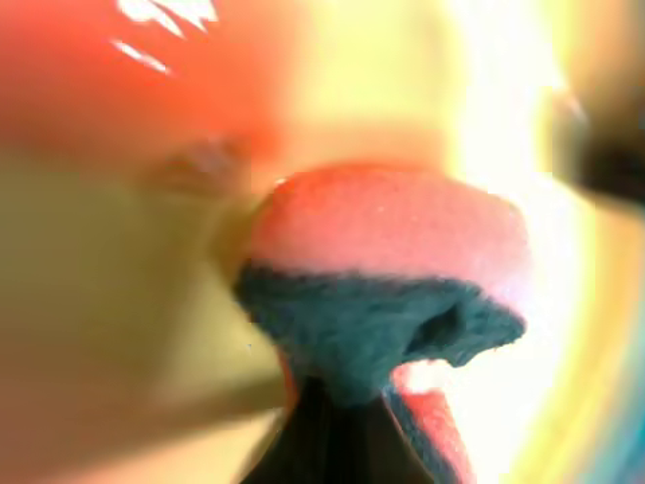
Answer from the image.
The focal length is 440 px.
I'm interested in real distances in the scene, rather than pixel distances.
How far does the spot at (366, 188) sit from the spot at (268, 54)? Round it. I'd say 3 centimetres.
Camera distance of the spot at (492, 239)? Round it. 10 centimetres.
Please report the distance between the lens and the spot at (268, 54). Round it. Around 7 centimetres.
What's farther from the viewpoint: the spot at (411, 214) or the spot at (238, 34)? The spot at (411, 214).
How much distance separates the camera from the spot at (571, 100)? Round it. The depth is 10 centimetres.
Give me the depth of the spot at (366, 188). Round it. The depth is 9 centimetres.
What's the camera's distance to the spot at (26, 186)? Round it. 7 centimetres, roughly.
